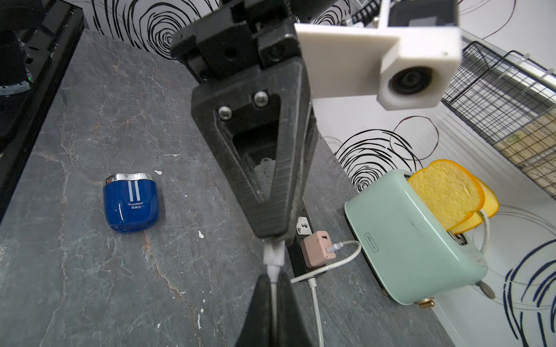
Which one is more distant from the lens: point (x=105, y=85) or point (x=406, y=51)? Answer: Point (x=105, y=85) is the more distant one.
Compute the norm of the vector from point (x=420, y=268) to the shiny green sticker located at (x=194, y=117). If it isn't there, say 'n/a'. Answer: n/a
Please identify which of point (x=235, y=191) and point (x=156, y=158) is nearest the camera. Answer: Point (x=235, y=191) is closest.
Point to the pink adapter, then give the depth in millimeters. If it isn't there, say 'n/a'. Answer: (x=316, y=247), 295 millimeters
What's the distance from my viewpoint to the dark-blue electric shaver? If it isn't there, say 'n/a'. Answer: Around 229 millimeters.
